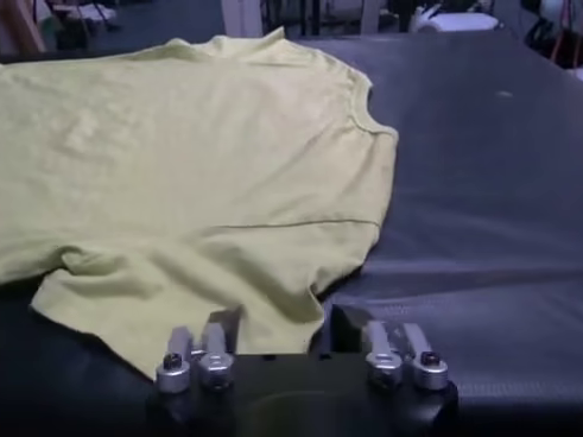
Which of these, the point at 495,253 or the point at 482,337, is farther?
the point at 495,253

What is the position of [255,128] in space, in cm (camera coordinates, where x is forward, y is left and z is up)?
(38.9, 3.6, 8.9)

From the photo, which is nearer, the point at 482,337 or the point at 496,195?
the point at 482,337

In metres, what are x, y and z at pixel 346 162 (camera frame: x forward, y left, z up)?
(0.340, -0.046, 0.048)

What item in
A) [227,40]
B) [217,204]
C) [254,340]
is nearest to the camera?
[254,340]

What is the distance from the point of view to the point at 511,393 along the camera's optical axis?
0.642ft

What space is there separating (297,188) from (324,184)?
2.2 cm

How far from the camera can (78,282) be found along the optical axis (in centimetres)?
24.2

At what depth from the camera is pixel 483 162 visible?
0.339 m

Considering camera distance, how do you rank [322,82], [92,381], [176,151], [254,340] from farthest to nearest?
[322,82]
[176,151]
[254,340]
[92,381]

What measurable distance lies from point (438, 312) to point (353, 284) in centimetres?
5.2

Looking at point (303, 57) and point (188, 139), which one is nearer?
point (188, 139)

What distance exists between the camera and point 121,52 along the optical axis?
0.572m

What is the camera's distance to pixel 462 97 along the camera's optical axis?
0.425m

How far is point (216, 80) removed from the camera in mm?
483

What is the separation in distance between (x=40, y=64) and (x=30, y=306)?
0.470 m

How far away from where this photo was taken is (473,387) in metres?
0.198

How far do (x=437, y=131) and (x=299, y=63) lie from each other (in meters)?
0.217

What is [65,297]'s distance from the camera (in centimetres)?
23.7

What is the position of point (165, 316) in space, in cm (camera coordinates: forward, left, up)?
(23.1, 7.6, -5.9)

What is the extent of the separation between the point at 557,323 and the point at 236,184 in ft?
0.769

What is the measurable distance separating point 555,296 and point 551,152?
16.5 cm

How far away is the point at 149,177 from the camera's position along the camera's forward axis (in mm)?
334
